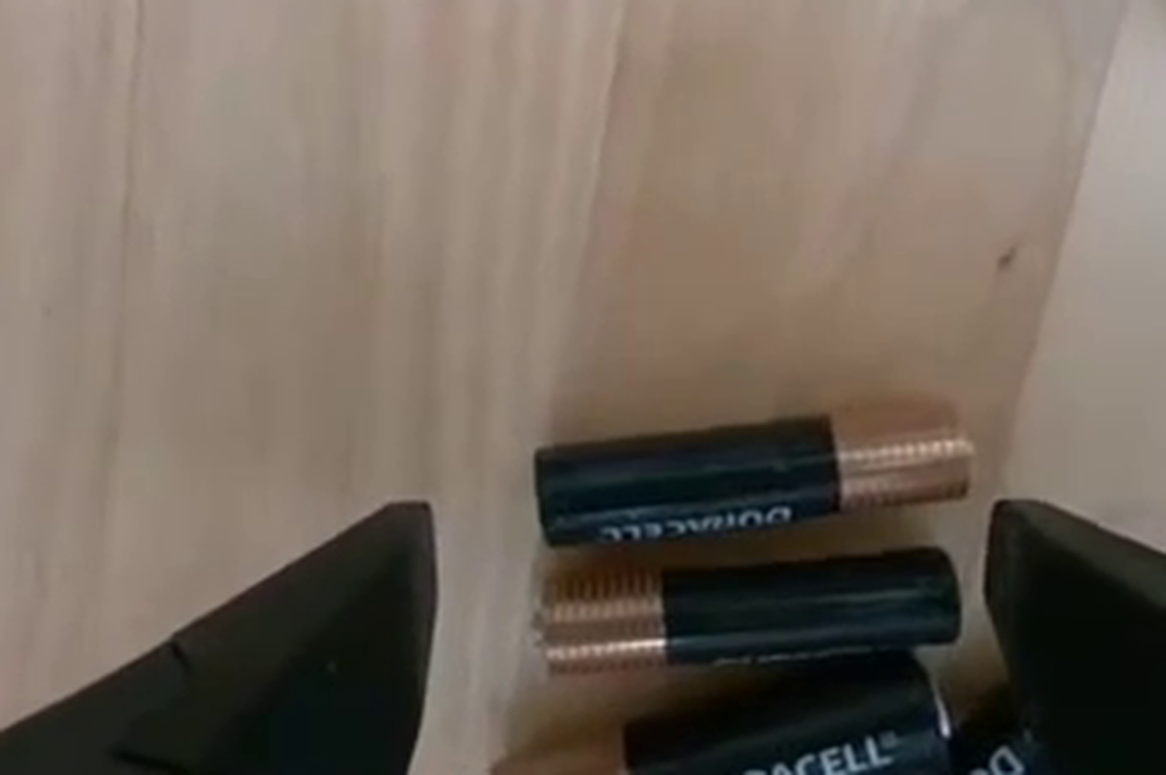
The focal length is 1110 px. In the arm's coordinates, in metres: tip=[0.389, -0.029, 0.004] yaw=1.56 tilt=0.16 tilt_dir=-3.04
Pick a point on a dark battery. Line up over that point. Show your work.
Dark battery: pixel (861, 603)
Where the gripper would land: (717, 541)
Offset right in the picture ≈ 0.014 m
Offset up in the picture ≈ -0.006 m
Picture right, in the arm's axes = (cos(yaw), sin(yaw)) = (cos(1.56), sin(1.56)) = (0.011, 1.000)
Picture up, in the arm's axes = (-sin(yaw), cos(yaw)) = (-1.000, 0.011)
Move = offset right · picture right + offset up · picture up = 0.014 · (0.011, 1.000) + (-0.006) · (-1.000, 0.011) = (0.006, 0.014) m
Goal = tip + move = (0.389, -0.029) + (0.006, 0.014) = (0.395, -0.015) m
Distance to move = √(0.006² + 0.014²) = 0.015 m
Lined up to begin with (within 0.02 m)? 0.015 < 0.02, so yes
